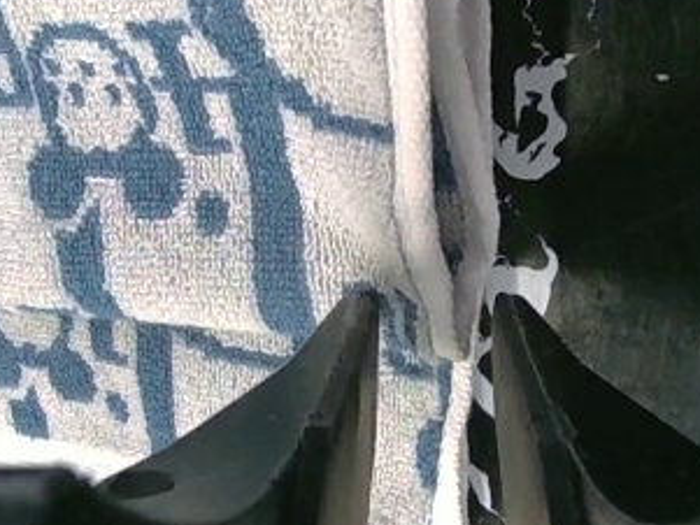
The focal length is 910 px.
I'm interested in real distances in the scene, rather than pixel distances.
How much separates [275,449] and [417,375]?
3.04 inches

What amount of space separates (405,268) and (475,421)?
0.053 metres

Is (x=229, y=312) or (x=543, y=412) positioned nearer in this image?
(x=543, y=412)

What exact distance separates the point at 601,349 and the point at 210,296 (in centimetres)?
7.1

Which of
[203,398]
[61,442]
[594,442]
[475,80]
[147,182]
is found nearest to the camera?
[594,442]

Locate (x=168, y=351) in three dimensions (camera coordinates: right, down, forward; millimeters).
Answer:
(-37, 18, 195)

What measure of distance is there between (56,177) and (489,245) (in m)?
0.082

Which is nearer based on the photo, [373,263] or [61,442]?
[373,263]

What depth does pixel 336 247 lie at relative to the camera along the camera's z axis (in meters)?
0.150

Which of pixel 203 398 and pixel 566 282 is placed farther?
pixel 203 398

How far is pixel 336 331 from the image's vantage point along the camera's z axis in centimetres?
12.7

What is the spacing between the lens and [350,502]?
4.96 inches

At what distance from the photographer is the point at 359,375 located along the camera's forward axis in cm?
12.8

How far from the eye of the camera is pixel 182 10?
0.144 m

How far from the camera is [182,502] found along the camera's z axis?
0.234 feet

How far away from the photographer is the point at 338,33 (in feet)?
0.430

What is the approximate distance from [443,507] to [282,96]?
0.083 metres

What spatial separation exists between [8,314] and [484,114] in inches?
4.92

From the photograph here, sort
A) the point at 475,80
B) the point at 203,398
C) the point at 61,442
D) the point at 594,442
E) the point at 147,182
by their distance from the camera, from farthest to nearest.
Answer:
the point at 61,442
the point at 203,398
the point at 147,182
the point at 475,80
the point at 594,442

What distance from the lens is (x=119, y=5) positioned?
15.0 cm

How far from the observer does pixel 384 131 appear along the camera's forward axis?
135 millimetres

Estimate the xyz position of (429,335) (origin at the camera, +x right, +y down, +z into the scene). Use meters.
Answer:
(0.013, 0.012, 0.150)

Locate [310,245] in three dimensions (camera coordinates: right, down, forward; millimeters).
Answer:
(-6, -3, 152)
